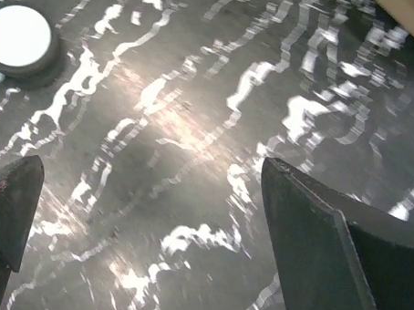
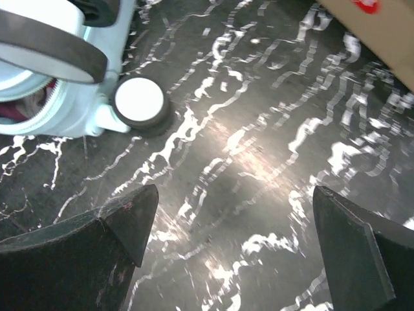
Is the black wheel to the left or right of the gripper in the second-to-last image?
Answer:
left
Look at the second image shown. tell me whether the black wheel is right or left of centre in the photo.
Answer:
left
